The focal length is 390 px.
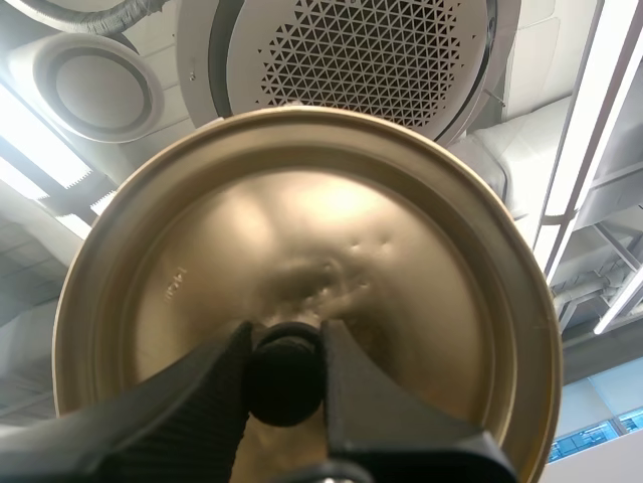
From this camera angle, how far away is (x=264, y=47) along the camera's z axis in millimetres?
739

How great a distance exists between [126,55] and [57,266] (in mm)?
1502

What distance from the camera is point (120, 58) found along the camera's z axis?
102.4 cm

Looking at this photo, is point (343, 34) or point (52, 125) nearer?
point (343, 34)

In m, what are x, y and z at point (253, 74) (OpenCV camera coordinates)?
(-0.149, -0.329, 0.773)

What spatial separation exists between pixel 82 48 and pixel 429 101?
2.963 feet

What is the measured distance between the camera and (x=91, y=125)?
1127mm

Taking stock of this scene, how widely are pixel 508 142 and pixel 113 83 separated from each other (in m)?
1.543

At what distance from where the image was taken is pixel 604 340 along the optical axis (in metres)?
3.522

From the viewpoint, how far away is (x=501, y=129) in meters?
1.773

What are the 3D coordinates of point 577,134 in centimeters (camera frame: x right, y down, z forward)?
(82.1, -35.1, 127.8)

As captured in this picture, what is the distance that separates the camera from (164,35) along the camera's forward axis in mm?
1311

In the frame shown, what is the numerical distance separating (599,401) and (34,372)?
4219 millimetres

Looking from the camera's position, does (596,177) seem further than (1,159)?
Yes

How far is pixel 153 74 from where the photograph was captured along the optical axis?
108.6cm

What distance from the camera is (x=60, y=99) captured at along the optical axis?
1078mm

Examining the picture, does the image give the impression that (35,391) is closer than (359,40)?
No
